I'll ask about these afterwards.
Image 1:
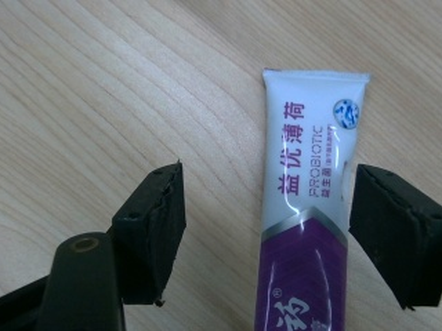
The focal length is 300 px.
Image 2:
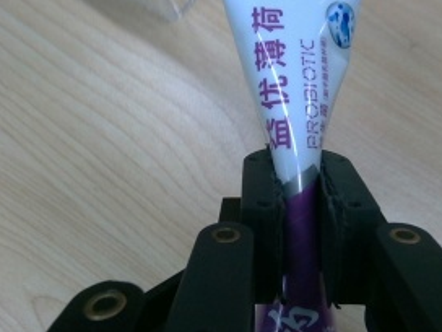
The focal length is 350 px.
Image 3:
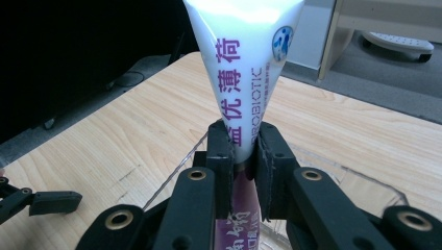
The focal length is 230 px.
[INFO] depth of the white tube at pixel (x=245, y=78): 0.08 m
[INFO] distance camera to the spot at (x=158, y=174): 0.27 m
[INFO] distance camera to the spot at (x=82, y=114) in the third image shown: 1.34 m
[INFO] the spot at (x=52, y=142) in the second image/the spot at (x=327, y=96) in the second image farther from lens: The spot at (x=52, y=142) in the second image
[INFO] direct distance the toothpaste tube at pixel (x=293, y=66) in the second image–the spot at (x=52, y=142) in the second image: 0.16 m
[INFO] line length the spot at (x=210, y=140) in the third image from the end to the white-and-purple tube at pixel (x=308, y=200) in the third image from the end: 0.05 m
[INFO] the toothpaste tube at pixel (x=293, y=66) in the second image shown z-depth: 0.08 m
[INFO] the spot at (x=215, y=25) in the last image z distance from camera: 0.07 m
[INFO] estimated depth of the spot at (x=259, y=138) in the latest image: 0.09 m
